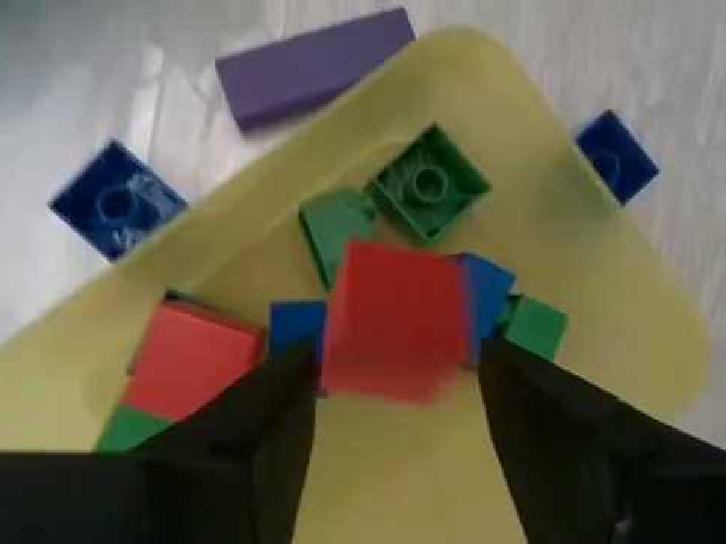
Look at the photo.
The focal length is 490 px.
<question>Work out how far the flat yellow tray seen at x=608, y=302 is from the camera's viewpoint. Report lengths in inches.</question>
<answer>8.5 in.</answer>
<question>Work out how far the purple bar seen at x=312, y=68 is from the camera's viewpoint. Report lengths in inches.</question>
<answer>7.2 in.</answer>
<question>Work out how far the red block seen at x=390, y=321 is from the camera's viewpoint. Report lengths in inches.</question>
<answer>4.1 in.</answer>
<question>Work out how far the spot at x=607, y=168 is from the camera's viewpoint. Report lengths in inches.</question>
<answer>7.6 in.</answer>
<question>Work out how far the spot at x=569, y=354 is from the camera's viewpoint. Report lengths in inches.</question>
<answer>8.3 in.</answer>
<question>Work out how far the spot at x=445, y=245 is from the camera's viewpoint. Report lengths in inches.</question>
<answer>7.8 in.</answer>
